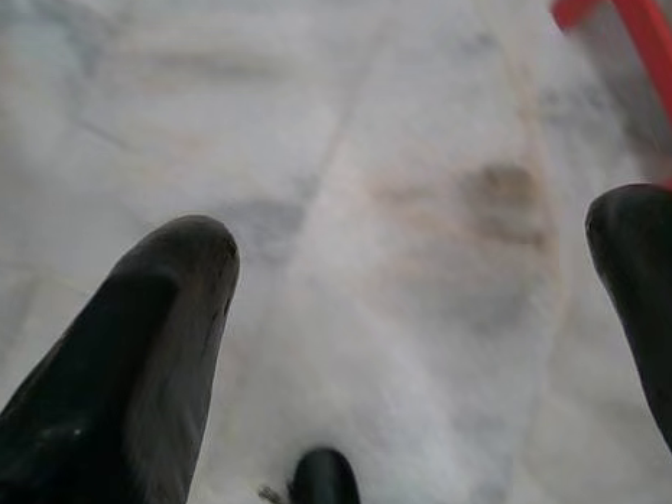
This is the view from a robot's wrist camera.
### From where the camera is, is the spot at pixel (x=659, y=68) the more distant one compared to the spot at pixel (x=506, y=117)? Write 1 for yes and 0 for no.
0

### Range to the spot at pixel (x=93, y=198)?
It's roughly 27.7 in from the lens.

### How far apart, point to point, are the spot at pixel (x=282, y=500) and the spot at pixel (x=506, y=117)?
I get 20.7 in.

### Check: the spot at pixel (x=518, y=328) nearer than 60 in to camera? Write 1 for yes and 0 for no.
1

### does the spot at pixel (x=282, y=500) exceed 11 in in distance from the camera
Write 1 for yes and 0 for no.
1

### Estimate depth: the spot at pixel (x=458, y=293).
The camera is 26.9 in from the spot at pixel (x=458, y=293).

